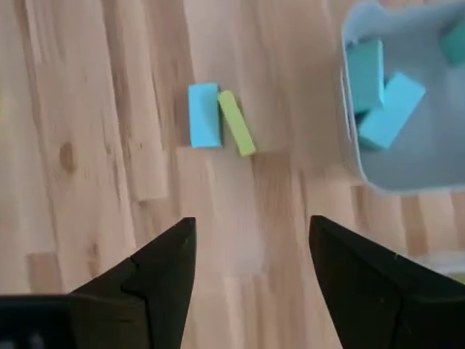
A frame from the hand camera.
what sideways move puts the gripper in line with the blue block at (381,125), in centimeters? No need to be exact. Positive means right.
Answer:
+12
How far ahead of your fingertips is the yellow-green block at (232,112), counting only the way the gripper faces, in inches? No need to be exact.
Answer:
8
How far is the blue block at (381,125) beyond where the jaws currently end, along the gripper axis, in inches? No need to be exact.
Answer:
6
